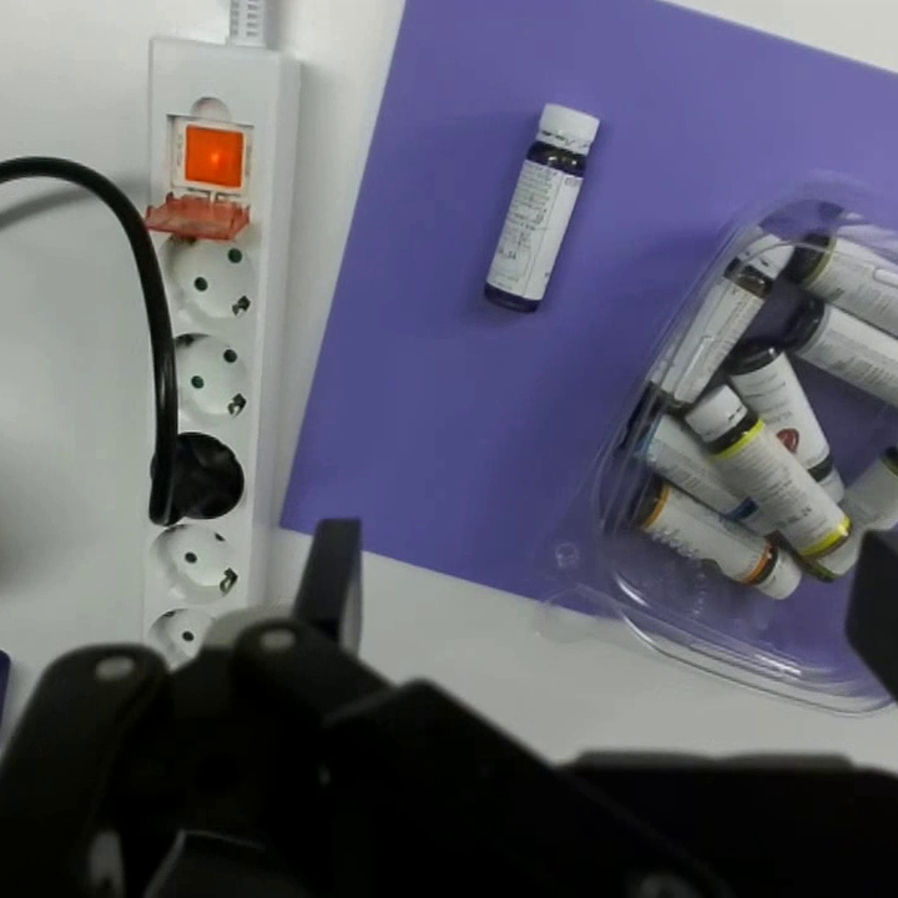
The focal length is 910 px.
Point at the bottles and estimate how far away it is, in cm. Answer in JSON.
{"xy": [772, 487], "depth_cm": 37.3}
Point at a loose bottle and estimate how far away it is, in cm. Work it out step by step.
Location: (535, 206)
Opposite edges: (508, 304), (573, 110)
Span in the image = √((573 − 508)² + (304 − 110)²) = 205 px
Physical span ≈ 7.6 cm
Depth = focal length × physical span ÷ span in the image = 910 × 7.6 ÷ 205 = 33.7 cm
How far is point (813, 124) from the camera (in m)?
0.36
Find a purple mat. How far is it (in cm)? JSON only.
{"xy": [435, 412], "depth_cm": 40.9}
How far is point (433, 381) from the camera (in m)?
0.40
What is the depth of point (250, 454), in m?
0.38
